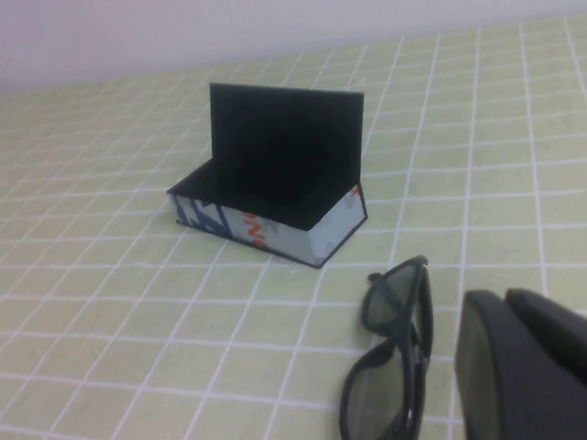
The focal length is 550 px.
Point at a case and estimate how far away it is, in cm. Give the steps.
Position in the image: (275, 180)
Endpoints: (253, 246), (305, 90)
Apparent size = √((305 − 253)² + (246 − 90)²) = 164 px
True size ≈ 13.4 cm
Depth = focal length × true size ÷ apparent size = 550 × 13.4 ÷ 164 = 44.9 cm
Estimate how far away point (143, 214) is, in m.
0.580
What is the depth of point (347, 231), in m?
0.443
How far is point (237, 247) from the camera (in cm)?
47.8
